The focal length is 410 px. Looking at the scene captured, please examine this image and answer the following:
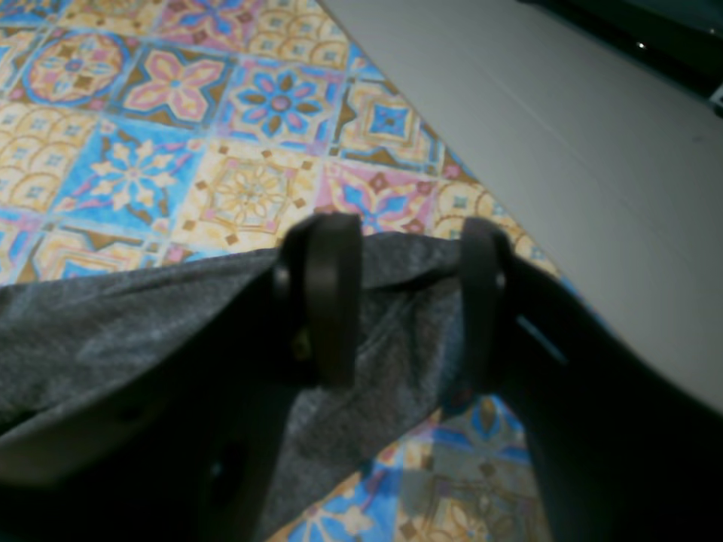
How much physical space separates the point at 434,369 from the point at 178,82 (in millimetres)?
312

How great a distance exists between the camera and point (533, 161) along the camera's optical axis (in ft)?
1.011

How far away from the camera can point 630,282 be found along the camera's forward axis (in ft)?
0.867

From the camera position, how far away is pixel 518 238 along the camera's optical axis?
28.2cm

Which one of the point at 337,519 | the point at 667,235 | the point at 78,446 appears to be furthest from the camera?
the point at 667,235

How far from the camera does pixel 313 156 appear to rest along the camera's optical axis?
1.051 feet

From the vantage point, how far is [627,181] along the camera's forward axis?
0.296 meters

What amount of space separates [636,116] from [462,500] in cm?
32.5

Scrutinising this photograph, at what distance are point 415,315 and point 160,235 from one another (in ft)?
0.603

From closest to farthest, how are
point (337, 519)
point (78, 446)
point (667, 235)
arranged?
point (78, 446) → point (337, 519) → point (667, 235)

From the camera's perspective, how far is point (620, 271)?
0.878 ft

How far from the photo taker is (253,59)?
1.198 feet

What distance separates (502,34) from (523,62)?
4.0 cm

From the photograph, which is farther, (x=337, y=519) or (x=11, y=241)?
(x=11, y=241)

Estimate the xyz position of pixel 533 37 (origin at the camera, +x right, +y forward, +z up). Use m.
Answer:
(0.159, 0.364, 0.215)

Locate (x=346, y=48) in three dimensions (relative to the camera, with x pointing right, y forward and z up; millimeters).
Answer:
(-12, 366, 196)

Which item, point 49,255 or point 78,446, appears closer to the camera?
point 78,446

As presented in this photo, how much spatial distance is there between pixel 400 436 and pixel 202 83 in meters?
0.318

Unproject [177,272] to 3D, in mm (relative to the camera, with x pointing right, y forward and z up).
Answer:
(-118, 279, -1)

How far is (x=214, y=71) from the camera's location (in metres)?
0.361

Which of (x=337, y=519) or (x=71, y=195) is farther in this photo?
(x=71, y=195)

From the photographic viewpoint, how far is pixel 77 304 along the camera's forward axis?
264mm

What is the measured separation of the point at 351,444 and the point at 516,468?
9.4 cm
